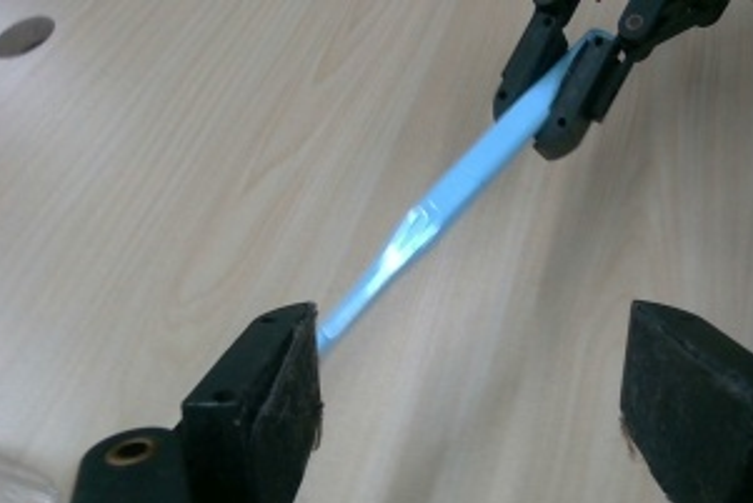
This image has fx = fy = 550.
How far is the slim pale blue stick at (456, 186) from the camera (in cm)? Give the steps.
True span ~ 1.2 cm
Edges: (443, 174), (472, 201)
Apparent span = sqrt((472 - 443)**2 + (201 - 174)**2) = 40 px
Distance from the camera = focal length * true span / apparent span = 550 * 1.2 / 40 = 16.5 cm
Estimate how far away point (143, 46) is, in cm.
37.3
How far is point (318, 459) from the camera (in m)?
0.209
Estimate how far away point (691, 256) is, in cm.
22.7
